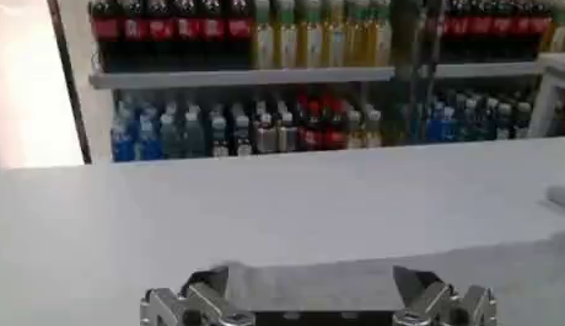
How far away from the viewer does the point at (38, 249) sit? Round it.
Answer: About 13 inches.
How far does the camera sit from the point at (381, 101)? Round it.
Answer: About 54 inches.
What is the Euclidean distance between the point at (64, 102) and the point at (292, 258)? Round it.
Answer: About 68 inches.
